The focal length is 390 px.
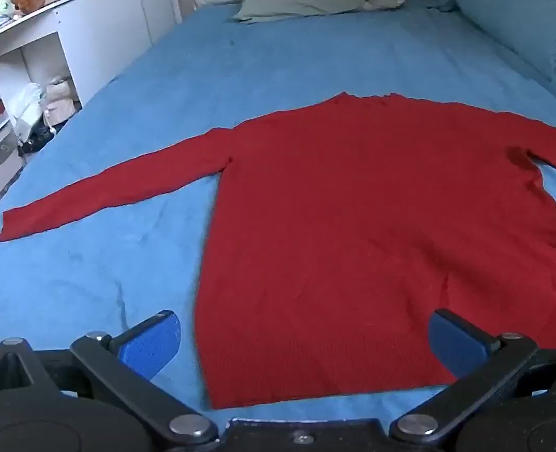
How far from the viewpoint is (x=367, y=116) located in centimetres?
63.4

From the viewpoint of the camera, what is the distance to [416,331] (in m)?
0.33

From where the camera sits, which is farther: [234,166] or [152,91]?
[152,91]

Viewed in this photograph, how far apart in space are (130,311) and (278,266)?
173 mm

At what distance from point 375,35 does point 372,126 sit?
0.60 m

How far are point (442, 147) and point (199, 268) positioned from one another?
39.2cm

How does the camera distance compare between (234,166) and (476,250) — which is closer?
(476,250)

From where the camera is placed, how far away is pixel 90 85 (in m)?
1.17

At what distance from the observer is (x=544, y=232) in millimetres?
387

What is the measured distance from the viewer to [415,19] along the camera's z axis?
3.735ft

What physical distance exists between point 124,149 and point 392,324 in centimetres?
57.1

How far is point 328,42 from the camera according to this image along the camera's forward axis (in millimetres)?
1006

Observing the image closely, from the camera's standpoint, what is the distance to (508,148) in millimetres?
516

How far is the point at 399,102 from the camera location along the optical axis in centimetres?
66.4

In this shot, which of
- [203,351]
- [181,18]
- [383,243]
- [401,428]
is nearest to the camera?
[401,428]

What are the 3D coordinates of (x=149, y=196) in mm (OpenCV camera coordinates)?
(-192, -44, 549)

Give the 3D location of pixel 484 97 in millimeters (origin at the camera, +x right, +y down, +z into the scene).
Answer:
(411, -261, 661)

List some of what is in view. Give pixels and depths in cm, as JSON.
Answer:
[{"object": "blue bed sheet", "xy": [92, 281], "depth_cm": 43.5}, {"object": "red long-sleeved sweater", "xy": [371, 219], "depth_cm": 44.7}]
